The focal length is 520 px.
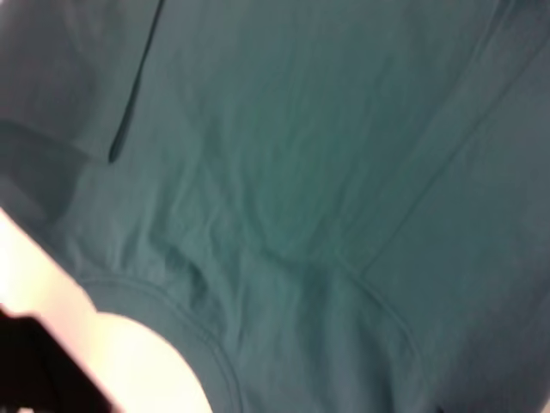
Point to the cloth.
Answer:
[326, 156]

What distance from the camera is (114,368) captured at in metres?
0.41

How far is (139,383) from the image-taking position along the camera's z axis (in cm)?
39.0

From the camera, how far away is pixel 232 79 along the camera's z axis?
1.152 ft

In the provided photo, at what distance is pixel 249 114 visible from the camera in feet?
1.13

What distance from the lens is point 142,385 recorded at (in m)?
0.39
